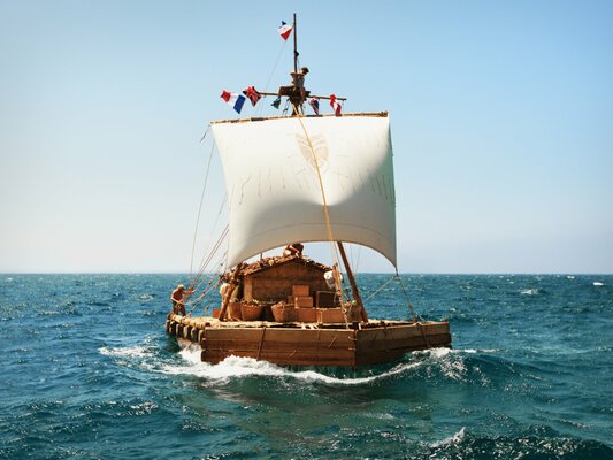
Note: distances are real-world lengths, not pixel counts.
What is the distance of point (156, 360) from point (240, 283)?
14.9 ft

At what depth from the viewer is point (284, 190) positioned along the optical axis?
2361 centimetres

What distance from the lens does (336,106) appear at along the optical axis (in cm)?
2882

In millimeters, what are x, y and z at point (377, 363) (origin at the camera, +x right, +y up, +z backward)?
(2188, -4108, -18968)

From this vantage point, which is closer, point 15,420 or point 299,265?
point 15,420

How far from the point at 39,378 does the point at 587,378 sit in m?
18.5

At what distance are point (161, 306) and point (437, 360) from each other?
1950 inches

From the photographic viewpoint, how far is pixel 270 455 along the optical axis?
12.1m

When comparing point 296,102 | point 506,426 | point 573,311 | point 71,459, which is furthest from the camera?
point 573,311

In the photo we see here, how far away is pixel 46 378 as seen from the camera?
20.7m

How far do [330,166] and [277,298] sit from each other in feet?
18.2

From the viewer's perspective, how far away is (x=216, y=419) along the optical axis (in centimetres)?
1476

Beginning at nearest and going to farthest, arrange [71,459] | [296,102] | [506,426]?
[71,459] < [506,426] < [296,102]

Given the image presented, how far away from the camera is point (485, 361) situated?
2214 cm

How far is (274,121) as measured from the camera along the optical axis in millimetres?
24961

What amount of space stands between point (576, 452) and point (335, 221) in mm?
12519

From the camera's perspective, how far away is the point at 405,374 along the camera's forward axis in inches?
743

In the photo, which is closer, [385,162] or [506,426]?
[506,426]

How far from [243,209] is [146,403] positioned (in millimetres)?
9564

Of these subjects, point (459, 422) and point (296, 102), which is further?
point (296, 102)

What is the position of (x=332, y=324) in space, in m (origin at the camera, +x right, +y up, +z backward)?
(0.83, -2.98, -19.43)

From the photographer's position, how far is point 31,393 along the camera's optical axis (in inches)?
713

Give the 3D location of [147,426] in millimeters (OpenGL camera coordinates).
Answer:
(-3675, -4541, -14412)
